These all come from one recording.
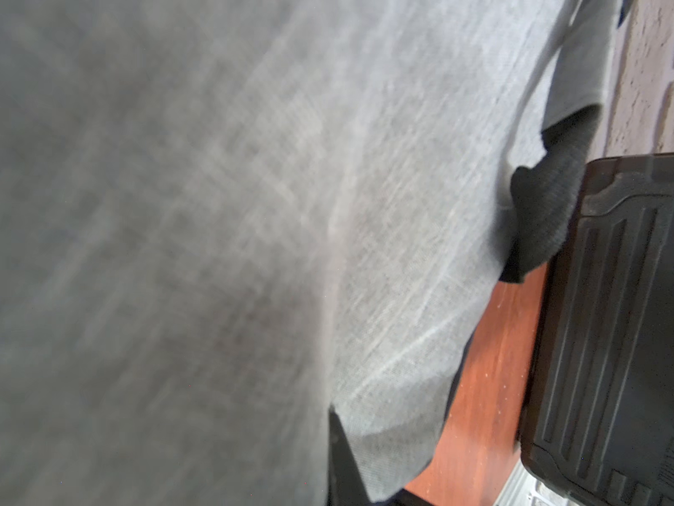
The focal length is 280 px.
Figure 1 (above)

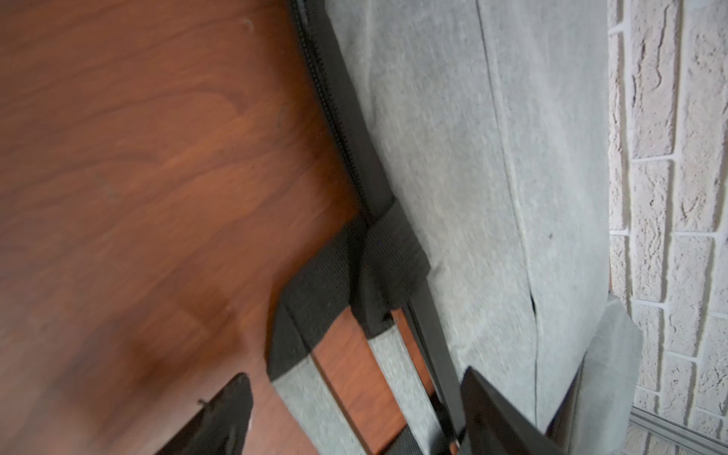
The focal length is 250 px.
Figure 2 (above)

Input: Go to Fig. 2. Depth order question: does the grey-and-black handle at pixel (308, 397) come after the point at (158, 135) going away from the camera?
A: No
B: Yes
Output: B
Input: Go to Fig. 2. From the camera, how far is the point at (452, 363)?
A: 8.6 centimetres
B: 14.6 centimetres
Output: B
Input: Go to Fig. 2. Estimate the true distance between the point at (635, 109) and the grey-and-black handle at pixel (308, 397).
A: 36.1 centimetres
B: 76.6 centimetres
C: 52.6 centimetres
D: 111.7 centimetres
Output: C
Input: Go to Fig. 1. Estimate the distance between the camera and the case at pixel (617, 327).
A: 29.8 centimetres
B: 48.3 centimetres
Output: A
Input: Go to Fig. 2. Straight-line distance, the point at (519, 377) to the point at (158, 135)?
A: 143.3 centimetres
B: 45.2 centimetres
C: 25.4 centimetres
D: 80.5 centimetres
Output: C
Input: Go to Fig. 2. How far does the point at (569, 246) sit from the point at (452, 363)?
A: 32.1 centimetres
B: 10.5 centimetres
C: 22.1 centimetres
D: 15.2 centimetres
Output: D
